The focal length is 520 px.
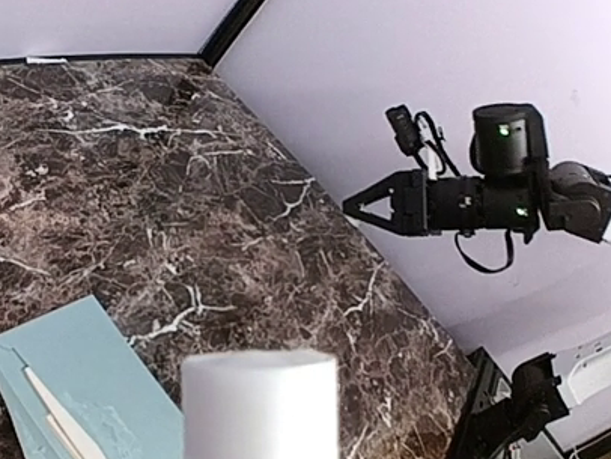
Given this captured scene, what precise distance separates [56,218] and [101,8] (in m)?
0.348

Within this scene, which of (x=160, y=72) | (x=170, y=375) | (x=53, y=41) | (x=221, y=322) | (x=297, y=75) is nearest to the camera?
(x=170, y=375)

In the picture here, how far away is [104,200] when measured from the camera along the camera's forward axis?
19.45 inches

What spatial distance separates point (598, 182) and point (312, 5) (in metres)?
0.572

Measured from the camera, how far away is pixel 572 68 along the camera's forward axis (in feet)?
2.253

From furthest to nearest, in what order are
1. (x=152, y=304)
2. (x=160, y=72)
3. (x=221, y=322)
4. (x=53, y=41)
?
(x=160, y=72) → (x=53, y=41) → (x=221, y=322) → (x=152, y=304)

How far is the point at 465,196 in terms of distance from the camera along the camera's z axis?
1.693ft

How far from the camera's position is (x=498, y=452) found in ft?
2.024

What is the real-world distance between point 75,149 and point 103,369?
257 mm

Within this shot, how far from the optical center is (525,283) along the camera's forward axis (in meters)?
0.804

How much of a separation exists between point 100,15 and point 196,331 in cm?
45.8

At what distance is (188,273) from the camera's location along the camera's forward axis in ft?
1.669

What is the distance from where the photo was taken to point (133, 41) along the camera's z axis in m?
0.733

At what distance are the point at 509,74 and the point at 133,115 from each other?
0.550 m

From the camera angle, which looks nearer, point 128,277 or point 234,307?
point 128,277

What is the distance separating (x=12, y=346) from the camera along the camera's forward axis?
32.9 cm

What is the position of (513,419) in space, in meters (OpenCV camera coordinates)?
(0.275, 0.238, 0.602)

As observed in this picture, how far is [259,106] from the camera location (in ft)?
3.059

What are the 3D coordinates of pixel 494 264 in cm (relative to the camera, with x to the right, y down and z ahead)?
(31.5, 5.4, 82.1)

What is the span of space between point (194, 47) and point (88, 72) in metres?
0.315

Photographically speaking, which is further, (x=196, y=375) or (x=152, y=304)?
(x=152, y=304)

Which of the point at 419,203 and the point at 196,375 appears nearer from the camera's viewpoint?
the point at 196,375

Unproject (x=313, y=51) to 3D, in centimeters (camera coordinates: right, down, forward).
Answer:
(1.8, -30.7, 86.3)
